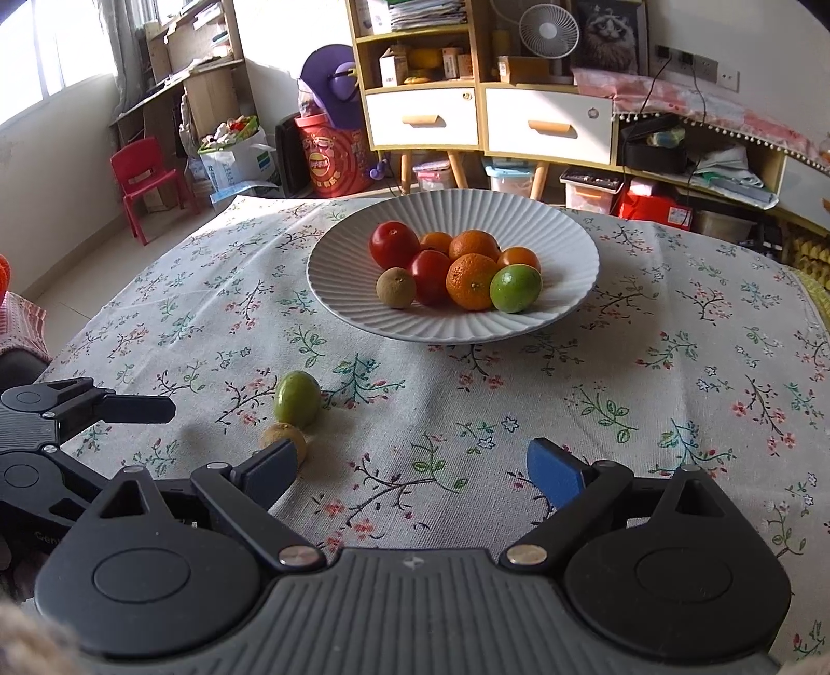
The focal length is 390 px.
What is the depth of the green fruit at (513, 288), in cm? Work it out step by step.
True span ≈ 3.0 cm
Endpoints: (489, 288), (541, 288)
Span in pixels = 541 − 489 = 52 px
Distance = focal length × true span ÷ span in pixels = 390 × 3.0 ÷ 52 = 22.5 cm
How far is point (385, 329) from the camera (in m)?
0.203
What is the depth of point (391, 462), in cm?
18.5
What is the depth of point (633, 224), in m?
0.329
